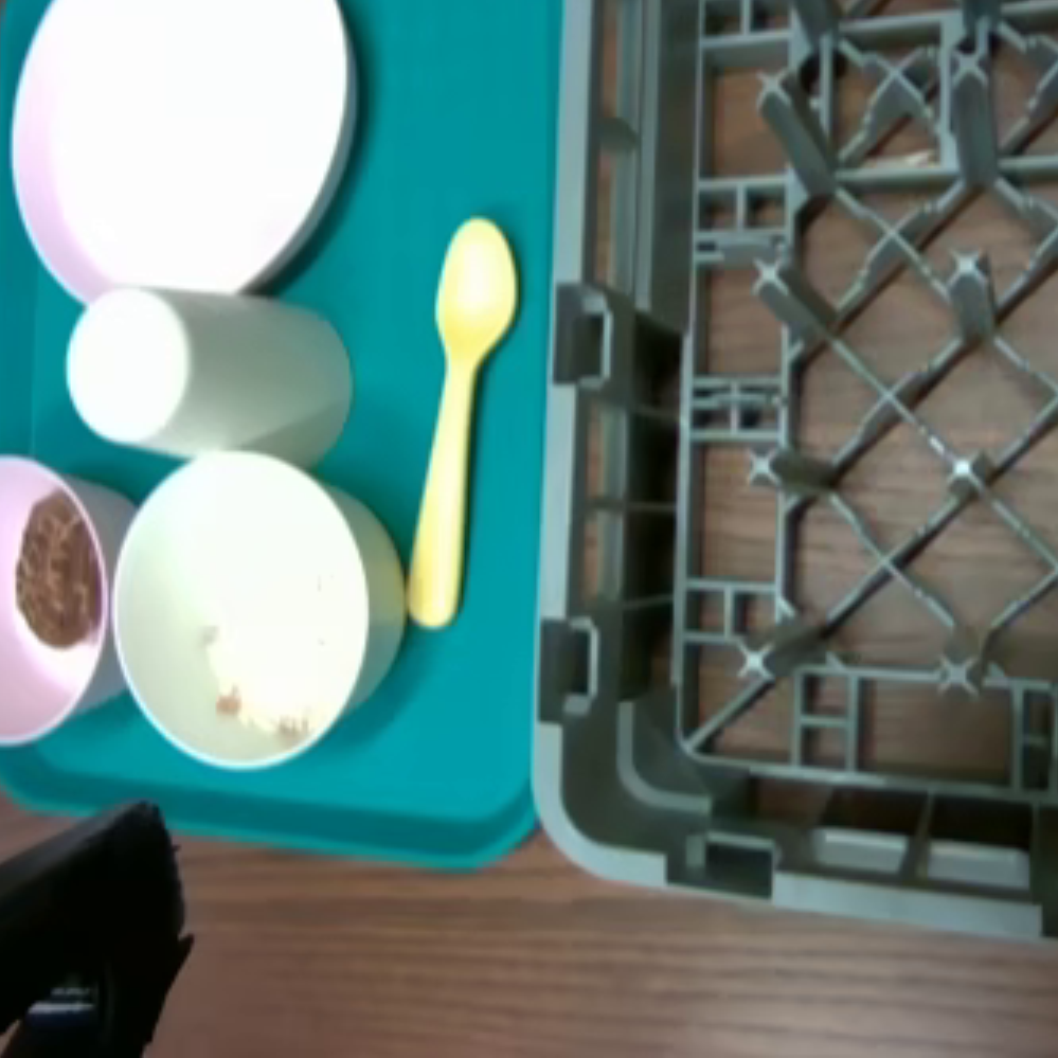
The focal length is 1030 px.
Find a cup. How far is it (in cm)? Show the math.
Pixel: (204, 373)
Opposite edges: (67, 364), (352, 387)
Size in pixels = sqrt((352 - 67)^2 + (387 - 364)^2) = 286 px
Actual size: about 10.4 cm
Distance = focal length * actual size / size in pixels = 1030 * 10.4 / 286 = 37.5 cm
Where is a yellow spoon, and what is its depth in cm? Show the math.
Pixel: (478, 278)
Opposite edges: (415, 620), (491, 223)
Size in pixels = sqrt((491 - 415)^2 + (620 - 223)^2) = 404 px
Actual size: about 15.8 cm
Distance = focal length * actual size / size in pixels = 1030 * 15.8 / 404 = 40.3 cm
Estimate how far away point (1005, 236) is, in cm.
34.7
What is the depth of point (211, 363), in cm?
36.9
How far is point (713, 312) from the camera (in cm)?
37.8
